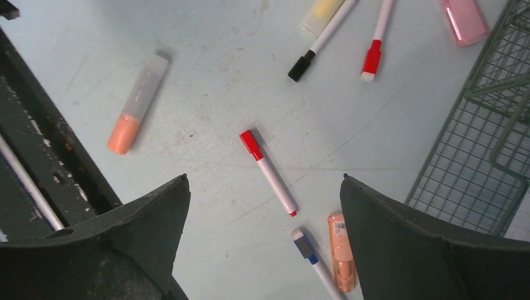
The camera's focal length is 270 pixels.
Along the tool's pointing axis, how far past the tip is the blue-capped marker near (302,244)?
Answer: It's 2.1 centimetres.
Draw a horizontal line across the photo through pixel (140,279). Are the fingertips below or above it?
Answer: In the photo, the fingertips are above pixel (140,279).
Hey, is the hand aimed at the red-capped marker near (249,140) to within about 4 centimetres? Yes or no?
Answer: No
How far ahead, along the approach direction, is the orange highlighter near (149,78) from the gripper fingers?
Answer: Looks like 16.5 centimetres.
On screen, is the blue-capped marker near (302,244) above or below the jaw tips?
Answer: In the image, the blue-capped marker near (302,244) is below the jaw tips.
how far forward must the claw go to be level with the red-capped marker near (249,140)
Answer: Around 10.5 centimetres to go.
